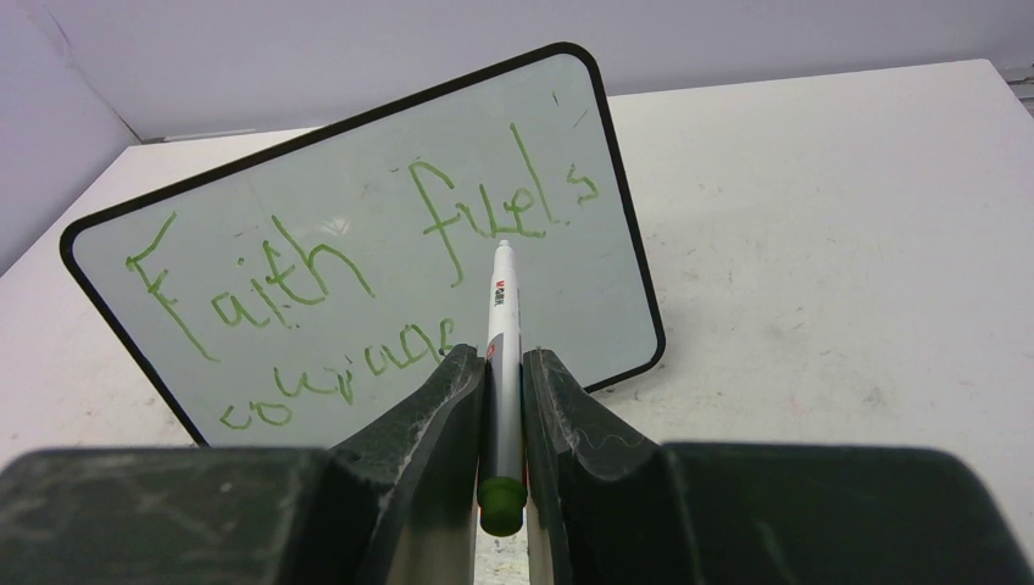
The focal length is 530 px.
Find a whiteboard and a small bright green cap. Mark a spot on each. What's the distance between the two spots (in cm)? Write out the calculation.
Whiteboard: pixel (285, 283), depth ≈ 29.9 cm
Small bright green cap: pixel (500, 490), depth ≈ 9.2 cm
Gap across the image ≈ 13.2 cm
Depth gap = 29.9 - 9.2 = 20.7 cm
Straight-line distance = √(gap across the image² + depth gap²) = √(13.2² + 20.7²) = 24.6 cm
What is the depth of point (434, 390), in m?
0.10
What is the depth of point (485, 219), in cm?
30.1
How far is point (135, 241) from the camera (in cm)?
27.9
